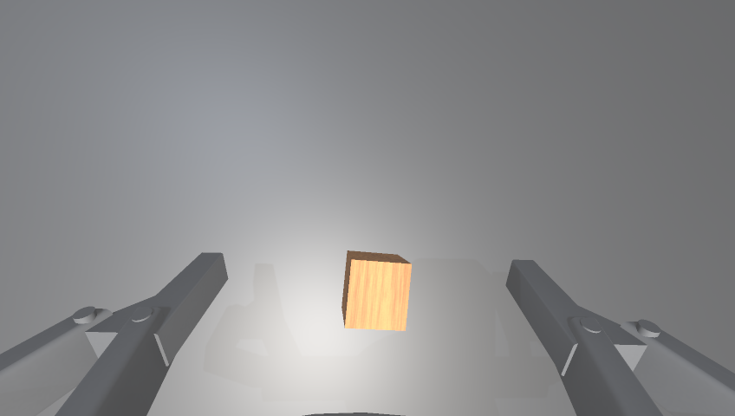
the spot at pixel (419, 86) → the block at (375, 291) length ... 10.7 centimeters
deeper object, the block at (375, 291) vs the spot at pixel (659, 29) ... the spot at pixel (659, 29)
the spot at pixel (95, 216) depth from viewpoint ... 13.8 centimeters
camera-to-spot at pixel (684, 289) distance ... 18.2 centimeters
spatial distance the spot at pixel (35, 80) to the spot at pixel (95, 216) ... 6.6 centimeters
